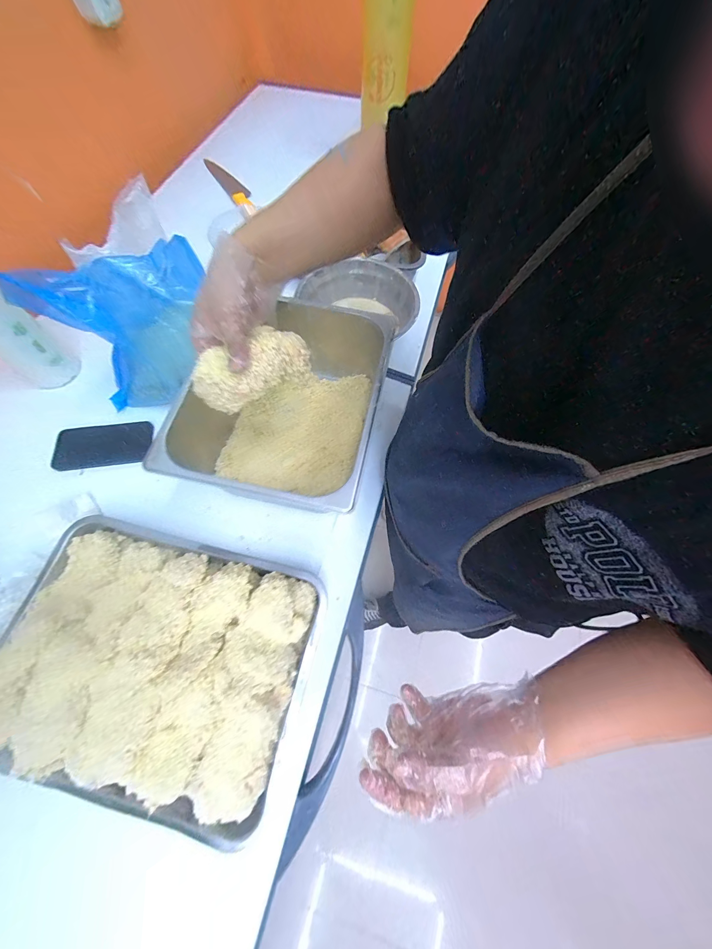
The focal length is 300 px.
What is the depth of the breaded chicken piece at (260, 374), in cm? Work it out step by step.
Edges: (197, 396), (302, 338)
Physical size across the line of sight ≈ 14.3 cm
Size in the image = √((302 − 197)² + (396 − 338)²) = 120 px
Depth = focal length × physical size ÷ size in the image = 300 × 14.3 ÷ 120 = 35.8 cm
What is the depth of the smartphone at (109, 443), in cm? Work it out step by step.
Edges: (53, 450), (152, 441)
Physical size across the line of sight ≈ 17.2 cm
Size in the image = √((152 − 53)² + (450 − 441)²) = 99 px
Depth = focal length × physical size ÷ size in the image = 300 × 17.2 ÷ 99 = 52.1 cm
